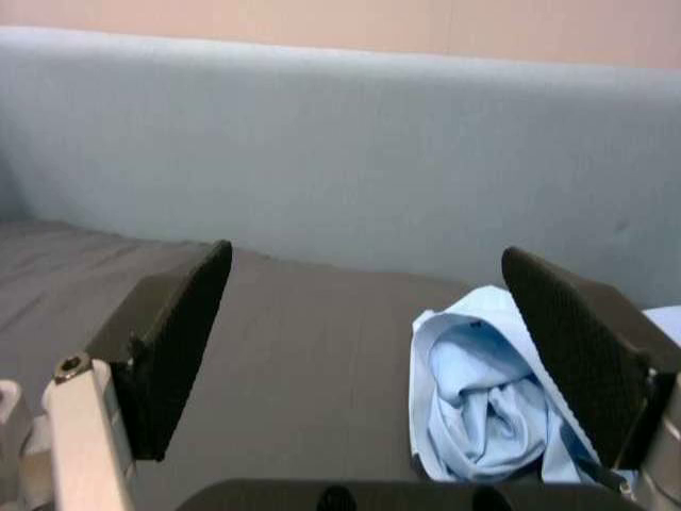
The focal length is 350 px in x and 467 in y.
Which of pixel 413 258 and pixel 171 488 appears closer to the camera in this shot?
pixel 171 488

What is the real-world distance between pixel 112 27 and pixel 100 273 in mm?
546

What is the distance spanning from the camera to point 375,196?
783 millimetres

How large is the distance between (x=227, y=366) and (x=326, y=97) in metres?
0.472

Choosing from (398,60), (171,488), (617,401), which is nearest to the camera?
(617,401)

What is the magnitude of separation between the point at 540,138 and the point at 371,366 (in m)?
0.516

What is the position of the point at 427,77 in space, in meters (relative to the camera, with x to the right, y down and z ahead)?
(0.186, -0.282, 0.720)

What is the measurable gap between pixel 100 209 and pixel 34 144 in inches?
7.88

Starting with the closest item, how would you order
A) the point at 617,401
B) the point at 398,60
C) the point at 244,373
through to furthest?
the point at 617,401
the point at 244,373
the point at 398,60

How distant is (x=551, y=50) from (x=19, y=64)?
1.246 meters

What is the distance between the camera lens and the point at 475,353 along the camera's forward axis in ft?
1.522

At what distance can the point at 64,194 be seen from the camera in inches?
35.25

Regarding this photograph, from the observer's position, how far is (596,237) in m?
0.746

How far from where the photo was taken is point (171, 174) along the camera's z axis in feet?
2.745

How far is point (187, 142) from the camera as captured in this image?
812mm

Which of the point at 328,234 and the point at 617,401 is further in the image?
the point at 328,234

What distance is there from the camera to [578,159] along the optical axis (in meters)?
0.714

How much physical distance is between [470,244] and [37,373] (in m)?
0.782

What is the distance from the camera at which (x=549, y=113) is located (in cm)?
70.2

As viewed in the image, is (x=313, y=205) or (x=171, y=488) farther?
(x=313, y=205)

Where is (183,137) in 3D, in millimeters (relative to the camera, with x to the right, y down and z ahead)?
(-364, -211, 812)

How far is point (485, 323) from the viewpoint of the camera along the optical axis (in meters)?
0.480

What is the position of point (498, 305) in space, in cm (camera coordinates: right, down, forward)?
(24.1, 5.4, 51.7)
